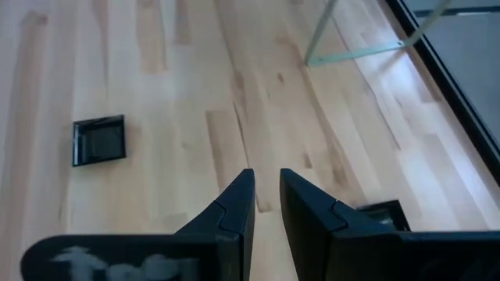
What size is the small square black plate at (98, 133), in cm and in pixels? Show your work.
Physical size ≈ 6.1 cm
Edges: (73, 144), (124, 136)
Size in pixels = sqrt((124 - 73)^2 + (144 - 136)^2) = 52 px
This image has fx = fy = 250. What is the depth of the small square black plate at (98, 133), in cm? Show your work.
Depth = focal length * physical size / size in pixels = 250 * 6.1 / 52 = 29.3 cm
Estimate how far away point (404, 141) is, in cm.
38.3
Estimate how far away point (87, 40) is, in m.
0.395
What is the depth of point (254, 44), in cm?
43.1
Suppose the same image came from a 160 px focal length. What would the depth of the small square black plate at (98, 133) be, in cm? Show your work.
Depth = focal length * physical size / size in pixels = 160 * 6.1 / 52 = 18.8 cm
